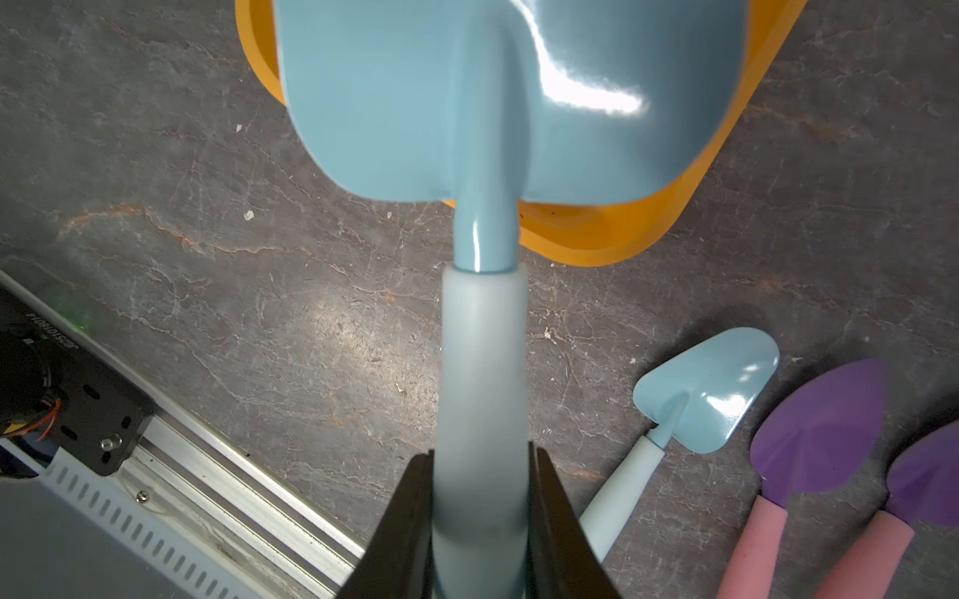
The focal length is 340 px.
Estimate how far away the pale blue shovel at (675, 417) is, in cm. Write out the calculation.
True size ≈ 15.0 cm
Edges: (600, 489), (765, 332)
Apparent size = sqrt((765 - 600)^2 + (489 - 332)^2) = 228 px
Depth = focal length * true size / apparent size = 340 * 15.0 / 228 = 22.4 cm
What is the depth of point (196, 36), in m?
0.243
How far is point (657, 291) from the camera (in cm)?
24.2
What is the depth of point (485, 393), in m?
0.068
